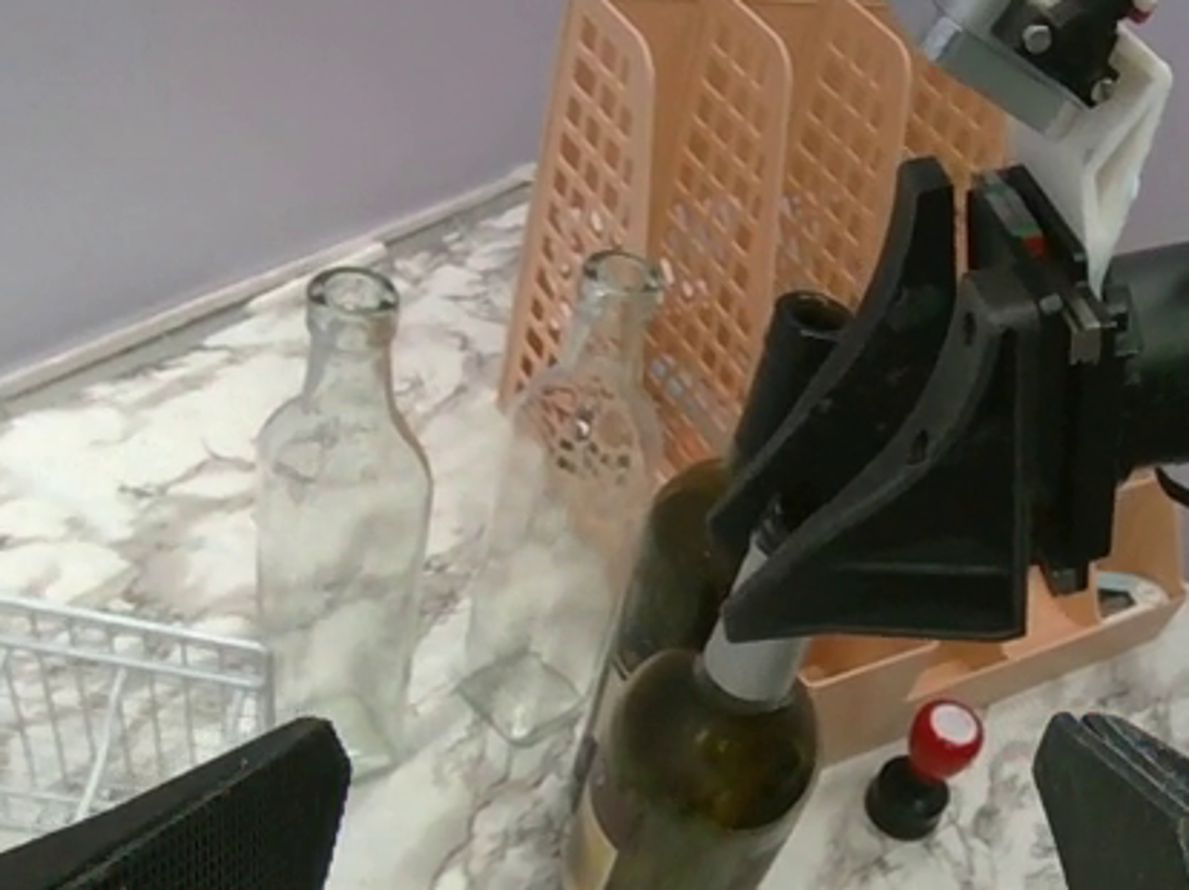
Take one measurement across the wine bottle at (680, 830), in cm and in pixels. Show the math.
Real span ≈ 7.0 cm
Endpoints: (581, 791), (767, 866)
Span in pixels = sqrt((767 - 581)^2 + (866 - 791)^2) = 201 px
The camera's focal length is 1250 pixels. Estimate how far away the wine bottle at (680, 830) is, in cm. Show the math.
Distance from the camera = focal length * real span / span in pixels = 1250 * 7.0 / 201 = 43.5 cm
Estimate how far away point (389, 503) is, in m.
0.465
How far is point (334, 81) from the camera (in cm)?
78.0
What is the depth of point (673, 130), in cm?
69.3
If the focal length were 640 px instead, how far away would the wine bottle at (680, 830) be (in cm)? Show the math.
Distance from the camera = focal length * real span / span in pixels = 640 * 7.0 / 201 = 22.3 cm
